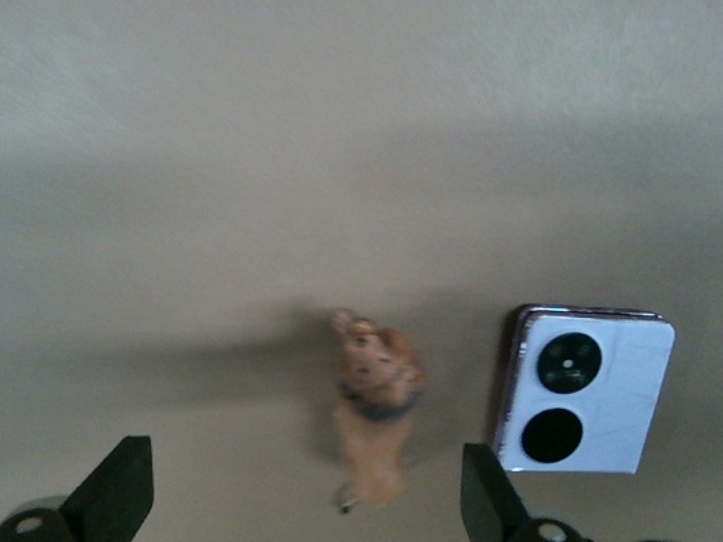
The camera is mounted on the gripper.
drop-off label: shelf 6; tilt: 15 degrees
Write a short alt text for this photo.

A small brown animal figurine and a pale device with two black circles rest on a plain surface near dark gripper fingers.

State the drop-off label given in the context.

The drop-off label is shelf 6.

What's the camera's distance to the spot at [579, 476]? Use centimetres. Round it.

29 cm

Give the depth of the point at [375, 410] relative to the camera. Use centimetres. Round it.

19 cm

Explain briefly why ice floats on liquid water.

Ice floats because water expands as it freezes, making ice less dense than liquid water.

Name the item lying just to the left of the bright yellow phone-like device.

A brown animal figurine, but the device is whitish.

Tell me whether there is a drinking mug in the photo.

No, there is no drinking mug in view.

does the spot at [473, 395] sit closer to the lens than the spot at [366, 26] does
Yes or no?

no

